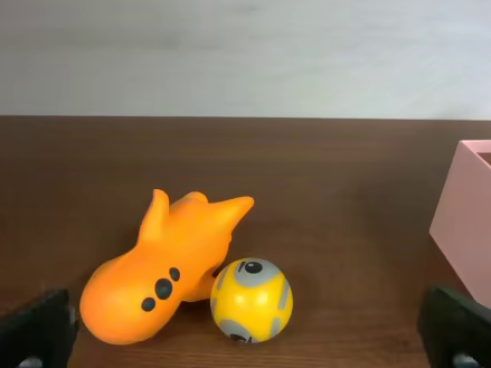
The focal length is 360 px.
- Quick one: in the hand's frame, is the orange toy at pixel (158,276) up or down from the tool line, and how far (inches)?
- Down: 3.9 in
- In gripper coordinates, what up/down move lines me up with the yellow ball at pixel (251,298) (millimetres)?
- Down: 101 mm
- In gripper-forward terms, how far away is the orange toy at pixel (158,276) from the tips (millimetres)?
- 122 mm
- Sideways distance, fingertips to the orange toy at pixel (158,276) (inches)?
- Left: 2.5 in
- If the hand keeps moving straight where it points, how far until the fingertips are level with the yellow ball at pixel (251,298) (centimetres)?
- 10.5 cm
